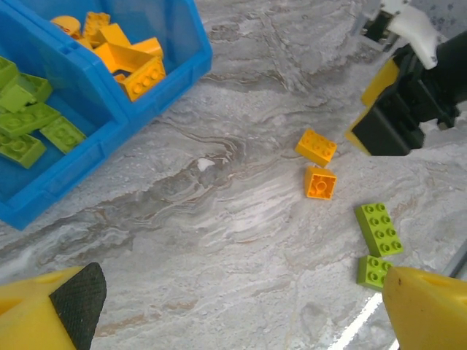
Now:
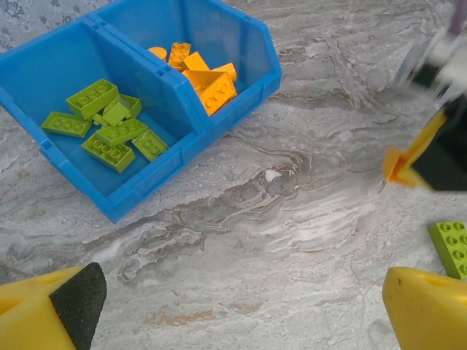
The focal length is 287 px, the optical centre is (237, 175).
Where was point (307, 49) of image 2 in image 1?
[241, 27]
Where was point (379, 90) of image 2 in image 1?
[312, 72]
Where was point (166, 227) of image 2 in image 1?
[87, 228]
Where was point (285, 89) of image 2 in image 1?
[218, 70]
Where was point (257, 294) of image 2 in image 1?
[192, 292]
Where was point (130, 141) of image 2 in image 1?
[37, 130]
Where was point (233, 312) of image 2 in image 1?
[167, 313]
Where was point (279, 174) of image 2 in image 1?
[213, 163]
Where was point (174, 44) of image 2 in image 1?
[88, 14]
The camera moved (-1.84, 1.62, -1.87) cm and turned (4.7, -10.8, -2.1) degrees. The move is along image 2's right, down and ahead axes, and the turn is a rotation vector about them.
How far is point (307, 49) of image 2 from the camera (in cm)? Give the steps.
In image 1: (241, 27)
Lens distortion: small
With the camera's turn undone = (241, 27) rotated by (-4.7, 10.8, 2.1) degrees = (300, 54)
Disparity in x = 300 − 307 = -7 px, too small to triangulate
Depth by eye ≈ 52.9 cm
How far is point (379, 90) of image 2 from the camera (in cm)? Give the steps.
In image 1: (312, 72)
Lens distortion: small
With the camera's turn undone = (312, 72) rotated by (-4.7, 10.8, 2.1) degrees = (374, 96)
Disparity in y = 96 − 90 = 6 px, too small to triangulate
Depth by eye ≈ 47.5 cm
